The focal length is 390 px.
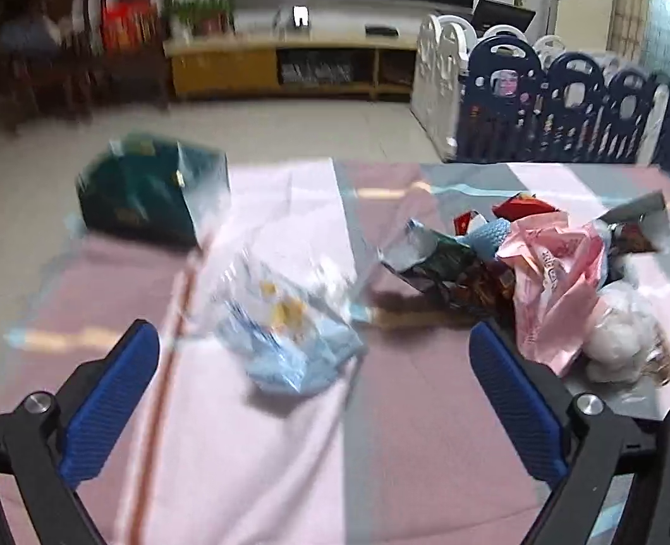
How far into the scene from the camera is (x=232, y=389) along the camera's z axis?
0.843ft

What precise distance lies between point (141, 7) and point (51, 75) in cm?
71.0

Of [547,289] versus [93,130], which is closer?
[547,289]

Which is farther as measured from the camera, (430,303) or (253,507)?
(430,303)

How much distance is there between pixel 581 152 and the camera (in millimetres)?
1532

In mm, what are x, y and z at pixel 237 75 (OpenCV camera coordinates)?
(-549, -1099, 1940)

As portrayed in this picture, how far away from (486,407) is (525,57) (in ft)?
4.937

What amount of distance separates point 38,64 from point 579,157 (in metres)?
3.164

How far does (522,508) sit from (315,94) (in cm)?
236.2

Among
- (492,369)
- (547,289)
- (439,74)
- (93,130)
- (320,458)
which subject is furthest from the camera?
(93,130)

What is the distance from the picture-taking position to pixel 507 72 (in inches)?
50.65

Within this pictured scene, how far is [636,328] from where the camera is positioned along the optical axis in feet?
0.764

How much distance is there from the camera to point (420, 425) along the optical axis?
0.798 ft

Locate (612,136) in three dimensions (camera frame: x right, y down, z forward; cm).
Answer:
(138.2, -59.8, 146.8)

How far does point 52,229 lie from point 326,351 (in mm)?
1433

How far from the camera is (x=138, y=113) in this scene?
6.580 feet

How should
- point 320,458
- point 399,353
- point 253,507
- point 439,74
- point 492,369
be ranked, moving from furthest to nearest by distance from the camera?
point 439,74, point 399,353, point 320,458, point 253,507, point 492,369

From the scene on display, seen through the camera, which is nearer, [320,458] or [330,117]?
[320,458]

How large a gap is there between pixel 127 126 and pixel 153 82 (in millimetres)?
478

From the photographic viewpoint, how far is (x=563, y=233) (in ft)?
0.834

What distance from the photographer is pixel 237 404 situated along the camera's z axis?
0.249 metres

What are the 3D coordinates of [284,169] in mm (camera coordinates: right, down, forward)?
(-66, -133, 491)

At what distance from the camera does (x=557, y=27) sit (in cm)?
191.2
